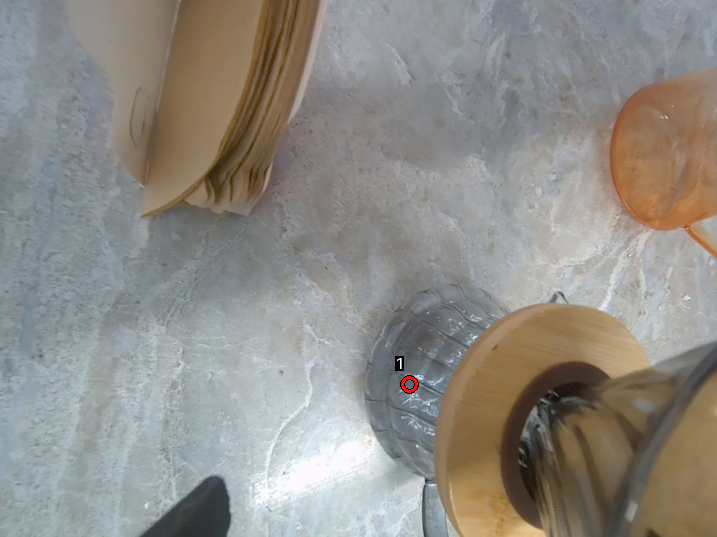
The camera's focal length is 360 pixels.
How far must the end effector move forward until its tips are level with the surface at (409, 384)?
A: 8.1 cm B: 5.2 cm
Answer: A
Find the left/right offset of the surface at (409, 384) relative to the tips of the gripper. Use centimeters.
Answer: right 0.5 cm
